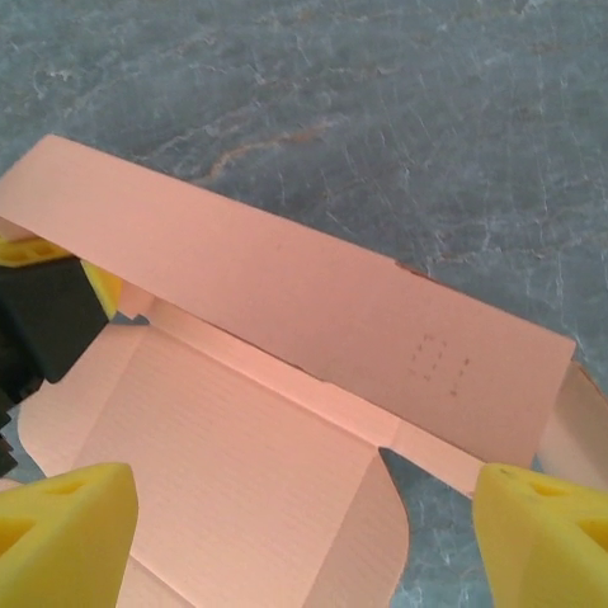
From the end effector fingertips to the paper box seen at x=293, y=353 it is 0.037 m.
